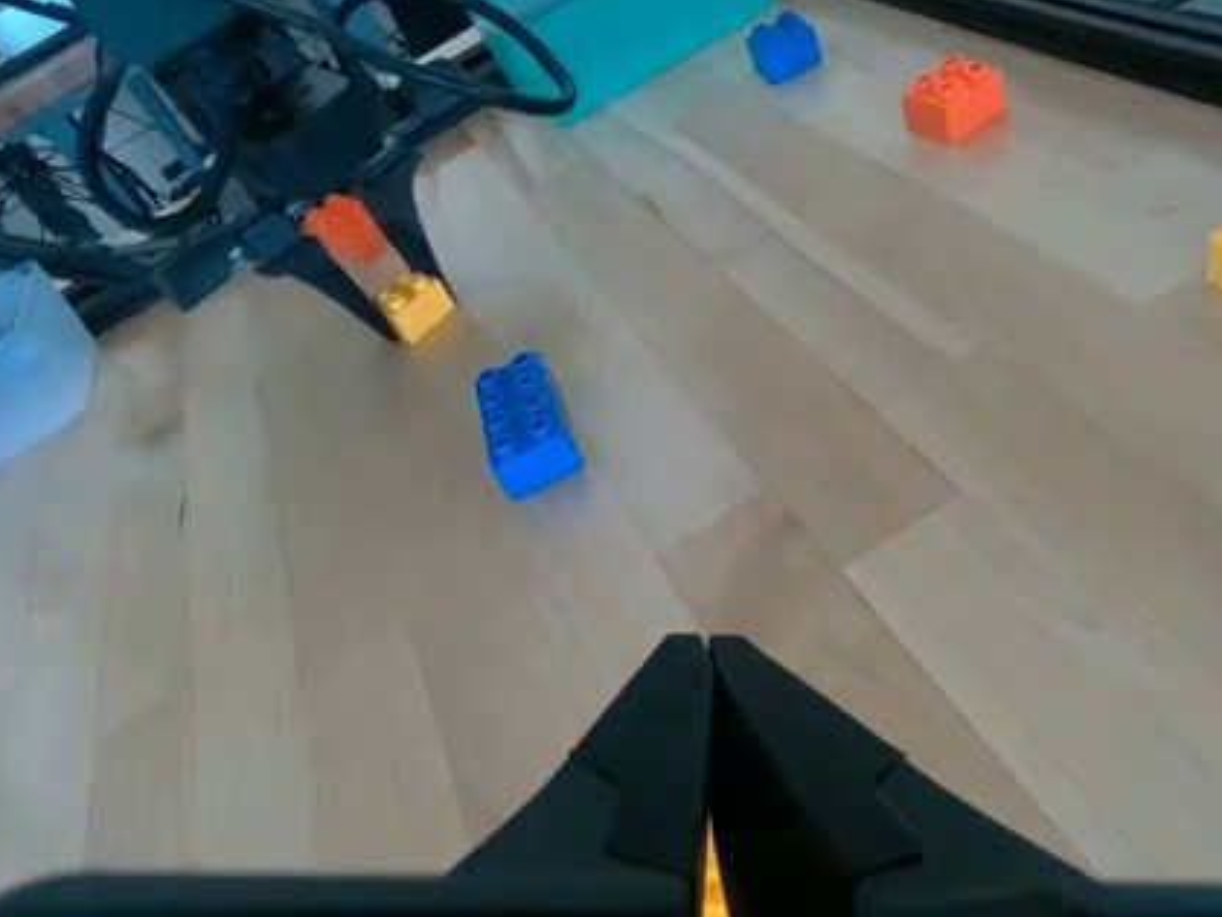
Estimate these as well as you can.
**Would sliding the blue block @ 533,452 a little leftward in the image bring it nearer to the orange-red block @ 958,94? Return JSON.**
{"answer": "no"}

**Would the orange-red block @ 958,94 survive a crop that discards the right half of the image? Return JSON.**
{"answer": "no"}

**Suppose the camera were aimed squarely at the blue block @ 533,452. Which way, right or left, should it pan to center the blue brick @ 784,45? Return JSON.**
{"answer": "right"}

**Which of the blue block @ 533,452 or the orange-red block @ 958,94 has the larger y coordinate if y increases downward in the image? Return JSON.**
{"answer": "the blue block"}

